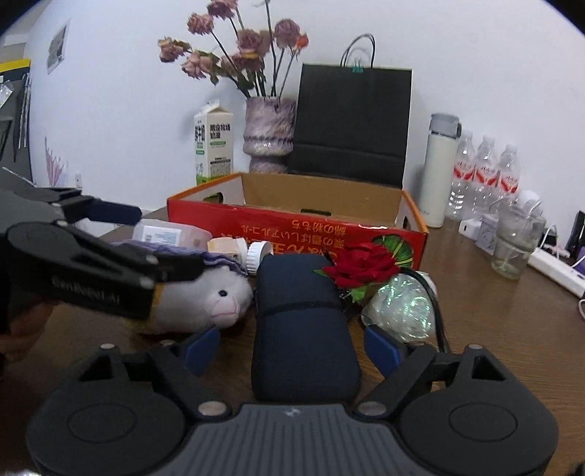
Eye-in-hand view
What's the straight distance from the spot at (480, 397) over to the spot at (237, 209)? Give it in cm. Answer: ~30.5 cm
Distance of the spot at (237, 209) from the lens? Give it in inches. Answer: ~12.4 in
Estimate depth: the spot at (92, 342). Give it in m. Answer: ~0.192 m
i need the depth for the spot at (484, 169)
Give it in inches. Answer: ~19.3 in
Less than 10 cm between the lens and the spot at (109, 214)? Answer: no
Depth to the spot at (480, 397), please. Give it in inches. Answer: ~2.0 in
